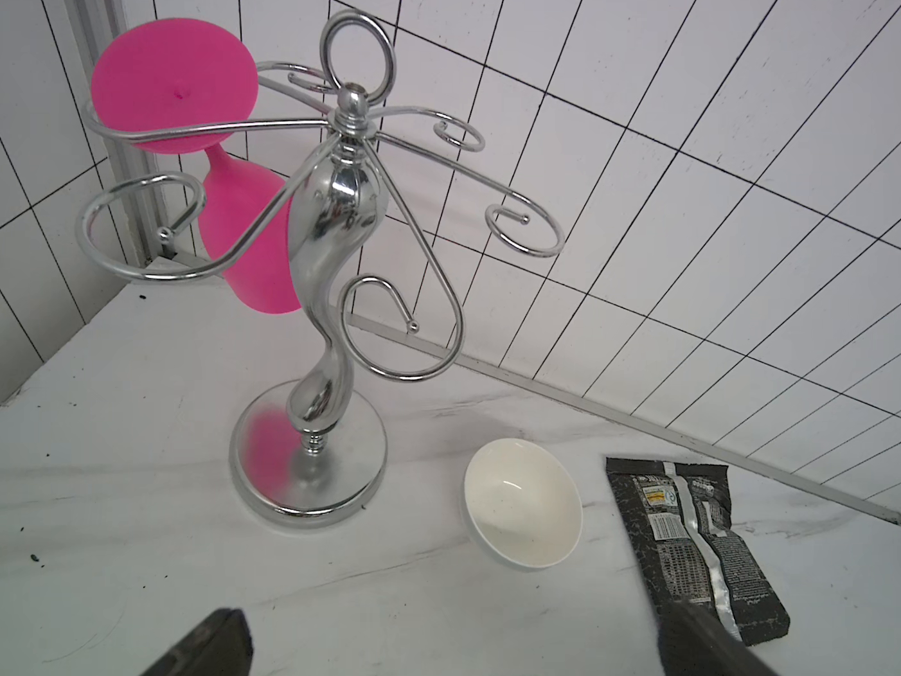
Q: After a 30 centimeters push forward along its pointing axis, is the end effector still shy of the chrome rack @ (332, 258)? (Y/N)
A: N.
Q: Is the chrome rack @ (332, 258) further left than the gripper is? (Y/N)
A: Y.
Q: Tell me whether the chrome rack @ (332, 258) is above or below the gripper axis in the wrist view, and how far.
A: Up by 3.4 centimeters.
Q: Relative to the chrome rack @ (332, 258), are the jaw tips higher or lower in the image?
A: Lower.
